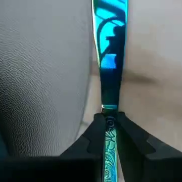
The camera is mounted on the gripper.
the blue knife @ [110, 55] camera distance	8.9 cm
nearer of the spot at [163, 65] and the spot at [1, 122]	The spot at [163, 65]
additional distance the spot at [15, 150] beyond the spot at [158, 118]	2.2 cm
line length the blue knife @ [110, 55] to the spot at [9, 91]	6.6 cm
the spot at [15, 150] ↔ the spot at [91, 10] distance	10.5 cm
